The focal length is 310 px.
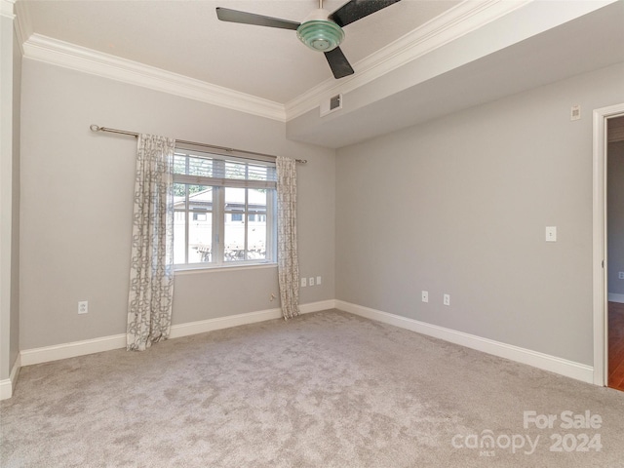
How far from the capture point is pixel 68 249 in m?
2.81

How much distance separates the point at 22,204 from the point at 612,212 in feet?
25.9

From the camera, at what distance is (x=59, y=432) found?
1.78 meters

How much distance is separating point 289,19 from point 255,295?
117 inches

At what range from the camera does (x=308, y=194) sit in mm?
4449

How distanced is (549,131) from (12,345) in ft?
14.9

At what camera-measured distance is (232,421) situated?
189 cm

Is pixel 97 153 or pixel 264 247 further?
pixel 264 247

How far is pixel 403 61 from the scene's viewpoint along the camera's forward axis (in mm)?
2684

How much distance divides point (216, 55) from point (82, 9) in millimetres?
1007

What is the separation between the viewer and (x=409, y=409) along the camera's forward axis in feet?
6.63

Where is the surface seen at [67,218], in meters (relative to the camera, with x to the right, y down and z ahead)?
(-2.22, -0.14, 2.81)

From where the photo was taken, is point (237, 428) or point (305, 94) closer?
point (237, 428)

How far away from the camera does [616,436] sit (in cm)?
175

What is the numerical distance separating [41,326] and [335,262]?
135 inches

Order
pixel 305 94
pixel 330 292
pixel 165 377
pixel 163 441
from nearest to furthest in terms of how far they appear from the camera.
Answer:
pixel 163 441
pixel 165 377
pixel 305 94
pixel 330 292

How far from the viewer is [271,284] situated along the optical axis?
162 inches

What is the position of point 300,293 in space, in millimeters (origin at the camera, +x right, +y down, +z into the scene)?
(-159, 850, 4383)

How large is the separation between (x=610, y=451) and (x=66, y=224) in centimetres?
416

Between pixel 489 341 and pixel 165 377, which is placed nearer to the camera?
pixel 165 377

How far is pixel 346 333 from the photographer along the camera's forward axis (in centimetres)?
351

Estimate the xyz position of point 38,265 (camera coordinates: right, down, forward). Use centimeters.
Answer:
(-237, 27, 268)

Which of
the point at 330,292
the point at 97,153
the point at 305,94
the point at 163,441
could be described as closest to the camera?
the point at 163,441
